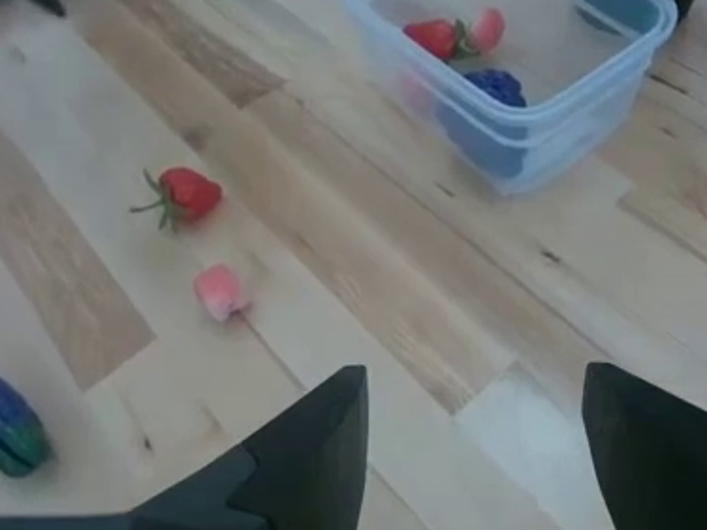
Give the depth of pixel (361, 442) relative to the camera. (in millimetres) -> The camera is 95mm from pixel (361, 442).
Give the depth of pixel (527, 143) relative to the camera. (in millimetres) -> The camera is 295mm from pixel (527, 143).
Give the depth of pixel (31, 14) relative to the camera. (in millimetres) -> The camera is 550mm from pixel (31, 14).
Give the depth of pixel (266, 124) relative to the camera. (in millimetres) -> The camera is 427mm from pixel (266, 124).
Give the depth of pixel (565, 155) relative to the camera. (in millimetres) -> The camera is 340mm from pixel (565, 155).
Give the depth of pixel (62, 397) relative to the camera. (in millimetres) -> The camera is 342mm from pixel (62, 397).
